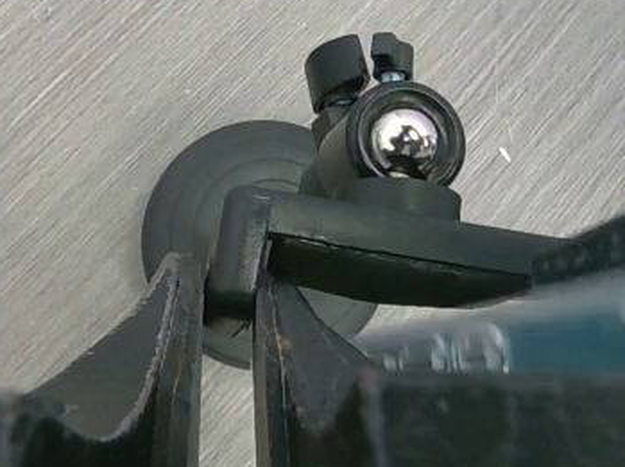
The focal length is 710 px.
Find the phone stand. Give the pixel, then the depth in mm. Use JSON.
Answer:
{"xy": [194, 190], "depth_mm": 310}

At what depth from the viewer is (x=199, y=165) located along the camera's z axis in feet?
1.02

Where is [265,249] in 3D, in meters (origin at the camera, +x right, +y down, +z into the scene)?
(-0.009, 0.003, 0.126)

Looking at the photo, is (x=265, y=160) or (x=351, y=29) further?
(x=351, y=29)

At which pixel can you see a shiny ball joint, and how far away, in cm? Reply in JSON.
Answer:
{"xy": [400, 140], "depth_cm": 14.9}

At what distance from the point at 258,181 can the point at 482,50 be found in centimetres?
14.8

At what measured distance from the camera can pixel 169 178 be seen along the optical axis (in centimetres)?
31.1

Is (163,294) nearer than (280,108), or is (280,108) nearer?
(163,294)

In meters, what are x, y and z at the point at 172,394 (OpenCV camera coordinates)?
(-0.017, 0.020, 0.086)

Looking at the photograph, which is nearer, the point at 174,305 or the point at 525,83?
the point at 174,305

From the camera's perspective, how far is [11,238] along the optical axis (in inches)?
12.41

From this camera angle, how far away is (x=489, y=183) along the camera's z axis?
1.191 ft

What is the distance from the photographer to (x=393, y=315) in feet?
1.09

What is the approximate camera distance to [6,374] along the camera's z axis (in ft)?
1.00

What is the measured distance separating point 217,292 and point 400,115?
2.24 inches

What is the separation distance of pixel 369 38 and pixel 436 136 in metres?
0.23

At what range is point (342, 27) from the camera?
363 mm

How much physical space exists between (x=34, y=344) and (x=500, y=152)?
0.24 m

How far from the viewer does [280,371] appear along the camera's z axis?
0.09 metres
